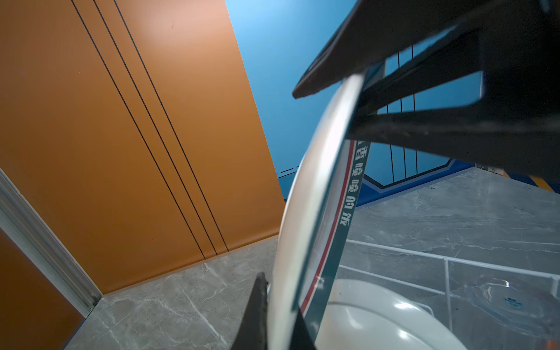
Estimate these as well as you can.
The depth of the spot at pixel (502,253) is 13.2 inches.
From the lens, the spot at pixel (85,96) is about 16.6 inches away.
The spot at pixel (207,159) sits 19.6 inches from the camera.
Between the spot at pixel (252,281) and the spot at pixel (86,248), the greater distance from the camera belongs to the spot at pixel (86,248).
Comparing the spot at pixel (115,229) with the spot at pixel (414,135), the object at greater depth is the spot at pixel (115,229).
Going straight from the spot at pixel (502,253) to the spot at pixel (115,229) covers 33.1 inches.
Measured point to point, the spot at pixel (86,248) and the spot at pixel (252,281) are 18.6 inches apart.
